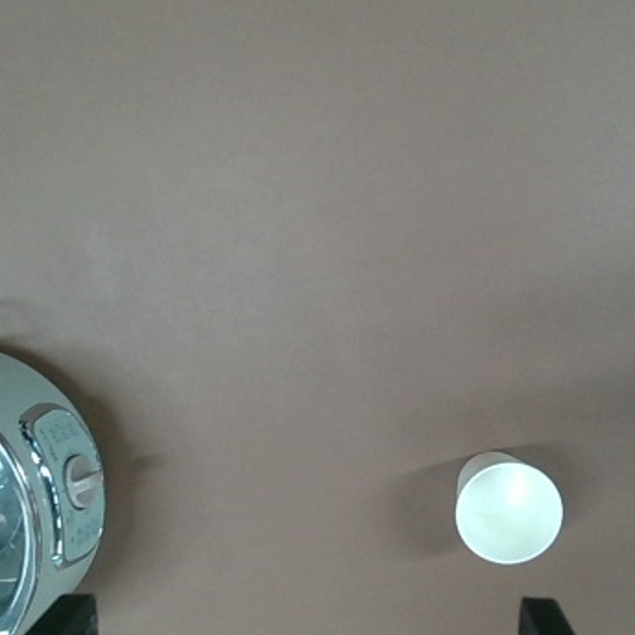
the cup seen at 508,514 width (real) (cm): 7.6
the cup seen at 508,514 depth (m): 0.523
